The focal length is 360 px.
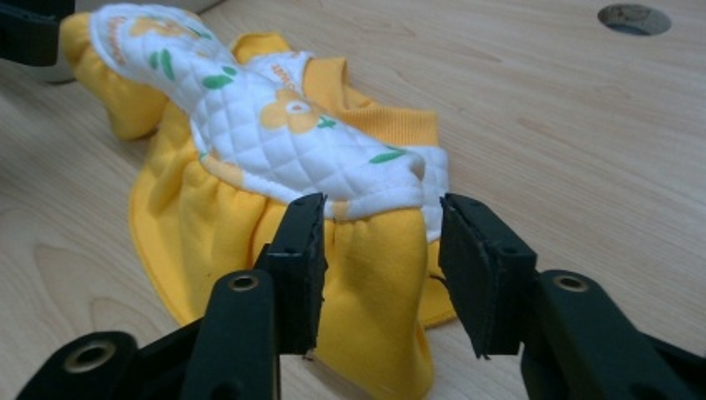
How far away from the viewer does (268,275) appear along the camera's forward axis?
0.227 ft

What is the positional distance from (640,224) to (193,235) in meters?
0.204

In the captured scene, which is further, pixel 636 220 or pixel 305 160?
pixel 636 220

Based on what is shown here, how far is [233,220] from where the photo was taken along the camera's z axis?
0.431 feet

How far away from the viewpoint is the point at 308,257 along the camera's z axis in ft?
0.239

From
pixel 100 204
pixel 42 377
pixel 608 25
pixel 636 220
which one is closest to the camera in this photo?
pixel 42 377

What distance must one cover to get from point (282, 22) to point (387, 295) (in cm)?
29.7

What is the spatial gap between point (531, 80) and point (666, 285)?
14.9 centimetres

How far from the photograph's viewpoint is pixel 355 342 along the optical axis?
4.39 inches

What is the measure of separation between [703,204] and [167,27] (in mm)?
275

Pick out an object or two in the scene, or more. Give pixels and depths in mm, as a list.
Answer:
- quilted panel [275, 135]: 130 mm

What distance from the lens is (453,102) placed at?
0.237 metres

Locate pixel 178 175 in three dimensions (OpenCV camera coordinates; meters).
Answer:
(-0.082, -0.011, 0.171)

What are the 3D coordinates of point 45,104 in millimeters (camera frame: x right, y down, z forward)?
(-232, -72, 272)

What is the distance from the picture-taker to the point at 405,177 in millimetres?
99

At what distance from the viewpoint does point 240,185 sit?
0.133 metres

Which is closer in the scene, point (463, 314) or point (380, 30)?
point (463, 314)

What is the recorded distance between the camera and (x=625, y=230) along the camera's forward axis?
0.566ft
